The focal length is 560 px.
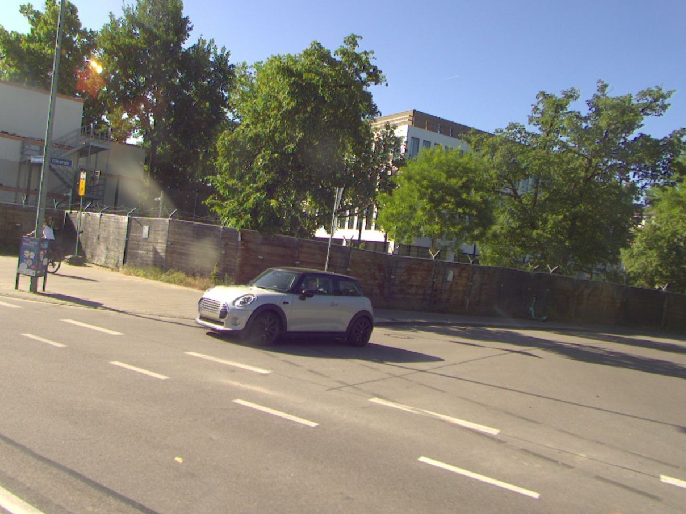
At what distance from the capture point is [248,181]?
66.4 feet

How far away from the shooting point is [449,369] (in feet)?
34.1

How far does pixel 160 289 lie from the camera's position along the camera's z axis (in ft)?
55.7

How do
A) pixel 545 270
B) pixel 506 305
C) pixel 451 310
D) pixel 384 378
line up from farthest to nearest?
pixel 545 270, pixel 506 305, pixel 451 310, pixel 384 378

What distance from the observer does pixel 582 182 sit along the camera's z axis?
33180 millimetres

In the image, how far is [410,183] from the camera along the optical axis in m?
26.7

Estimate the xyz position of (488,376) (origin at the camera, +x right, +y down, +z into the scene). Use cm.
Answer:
(251, 202, 1026)

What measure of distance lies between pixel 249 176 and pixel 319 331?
10408 millimetres

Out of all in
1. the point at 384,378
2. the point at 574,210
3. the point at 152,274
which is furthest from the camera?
the point at 574,210

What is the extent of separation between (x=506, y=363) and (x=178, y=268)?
11932 millimetres

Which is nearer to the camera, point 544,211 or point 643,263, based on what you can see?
point 544,211

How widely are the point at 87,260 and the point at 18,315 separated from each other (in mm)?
13249

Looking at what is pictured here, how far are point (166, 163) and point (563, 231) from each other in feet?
112

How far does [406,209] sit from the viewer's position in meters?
28.6

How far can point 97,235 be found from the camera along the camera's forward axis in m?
22.7

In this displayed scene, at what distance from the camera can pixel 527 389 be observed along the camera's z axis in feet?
31.3

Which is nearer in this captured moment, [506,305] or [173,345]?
[173,345]

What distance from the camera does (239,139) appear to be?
67.5 ft

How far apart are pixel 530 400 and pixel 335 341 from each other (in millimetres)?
4539

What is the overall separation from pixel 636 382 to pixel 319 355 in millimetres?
7300

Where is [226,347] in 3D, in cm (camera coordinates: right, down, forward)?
(-196, 146, 920)

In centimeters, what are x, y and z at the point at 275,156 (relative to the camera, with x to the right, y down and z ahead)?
(-234, -331, 1908)

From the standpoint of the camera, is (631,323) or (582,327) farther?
(631,323)
